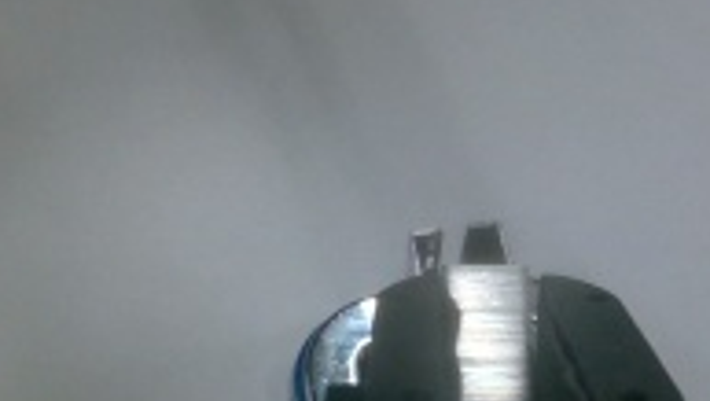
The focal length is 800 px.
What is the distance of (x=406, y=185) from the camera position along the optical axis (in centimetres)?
18.1

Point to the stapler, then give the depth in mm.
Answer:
(487,347), 94 mm

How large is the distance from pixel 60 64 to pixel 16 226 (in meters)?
0.049

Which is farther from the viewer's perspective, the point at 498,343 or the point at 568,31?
the point at 568,31

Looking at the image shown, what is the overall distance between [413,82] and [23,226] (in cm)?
9.5

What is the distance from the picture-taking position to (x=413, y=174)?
0.182 metres

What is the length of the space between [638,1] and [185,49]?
119mm

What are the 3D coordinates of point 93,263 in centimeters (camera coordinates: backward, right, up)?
(-17.1, -5.4, -1.3)

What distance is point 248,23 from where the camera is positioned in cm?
21.4

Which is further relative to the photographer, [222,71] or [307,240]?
[222,71]

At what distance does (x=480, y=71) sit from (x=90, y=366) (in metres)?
0.114

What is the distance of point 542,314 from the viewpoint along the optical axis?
0.313ft

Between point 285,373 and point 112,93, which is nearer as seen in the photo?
point 285,373

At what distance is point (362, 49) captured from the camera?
208 mm

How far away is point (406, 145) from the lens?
18.8 cm

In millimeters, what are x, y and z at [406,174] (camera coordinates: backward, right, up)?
(-182, 12, 5)

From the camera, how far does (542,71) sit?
20.1cm

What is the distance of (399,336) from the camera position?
91 mm
